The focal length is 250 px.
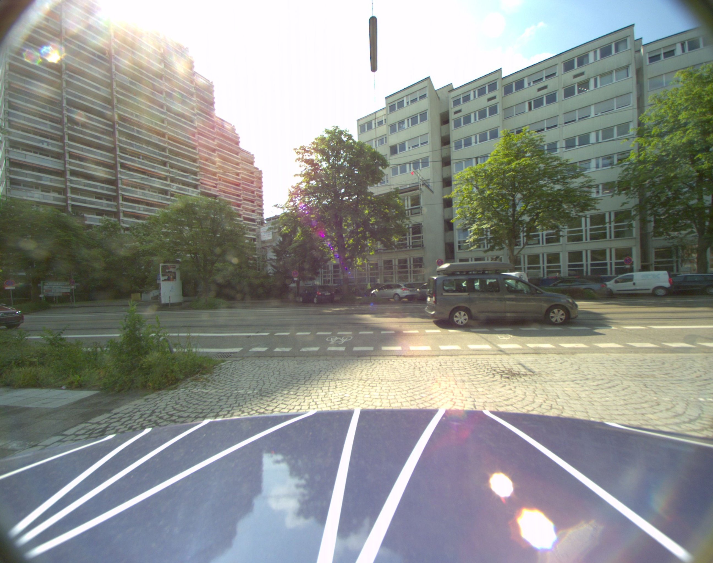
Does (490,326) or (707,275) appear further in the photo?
(707,275)

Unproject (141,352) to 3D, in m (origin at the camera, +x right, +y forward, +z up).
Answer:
(-3.65, 4.23, -1.16)

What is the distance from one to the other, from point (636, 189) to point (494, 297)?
29479 mm

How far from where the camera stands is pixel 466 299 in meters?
7.43

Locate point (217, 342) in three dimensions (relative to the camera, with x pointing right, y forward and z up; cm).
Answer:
(-461, 825, -192)

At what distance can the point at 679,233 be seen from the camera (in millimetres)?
21012

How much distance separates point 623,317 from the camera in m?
8.74

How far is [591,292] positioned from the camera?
1616 centimetres

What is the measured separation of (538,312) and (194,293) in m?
32.5

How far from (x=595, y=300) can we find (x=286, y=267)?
74.7ft

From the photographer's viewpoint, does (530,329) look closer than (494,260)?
Yes

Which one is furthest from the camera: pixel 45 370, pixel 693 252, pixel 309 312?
pixel 693 252

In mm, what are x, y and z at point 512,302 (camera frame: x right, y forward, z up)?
(4525, 7319, -532)

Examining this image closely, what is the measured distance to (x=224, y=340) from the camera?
849cm

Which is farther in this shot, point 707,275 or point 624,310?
point 707,275

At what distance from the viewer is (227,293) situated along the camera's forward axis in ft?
88.2

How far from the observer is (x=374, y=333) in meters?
8.07

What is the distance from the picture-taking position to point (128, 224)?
142 feet

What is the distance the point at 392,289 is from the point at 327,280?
16.1 meters

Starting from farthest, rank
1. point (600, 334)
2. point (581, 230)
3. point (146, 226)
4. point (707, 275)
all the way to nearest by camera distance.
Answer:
1. point (146, 226)
2. point (581, 230)
3. point (707, 275)
4. point (600, 334)

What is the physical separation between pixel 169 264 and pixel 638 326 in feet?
95.8

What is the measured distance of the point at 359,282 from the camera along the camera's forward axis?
104ft

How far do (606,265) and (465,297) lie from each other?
2836 centimetres
